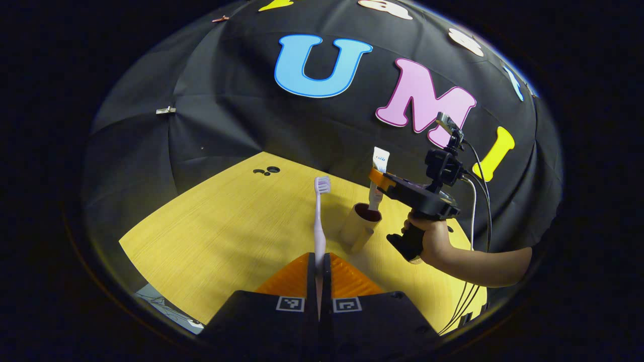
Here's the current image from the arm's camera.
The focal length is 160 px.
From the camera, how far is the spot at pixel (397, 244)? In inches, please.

8.8 inches from the camera.

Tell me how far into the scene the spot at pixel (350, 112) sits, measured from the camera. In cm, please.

That's 49.2 centimetres.

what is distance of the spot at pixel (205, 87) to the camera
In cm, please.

About 41.2 centimetres.

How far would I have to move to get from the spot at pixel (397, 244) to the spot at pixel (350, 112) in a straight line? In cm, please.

Around 47.3 centimetres.

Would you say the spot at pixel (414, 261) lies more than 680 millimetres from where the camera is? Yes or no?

No.

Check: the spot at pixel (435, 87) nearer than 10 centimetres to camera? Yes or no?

No.

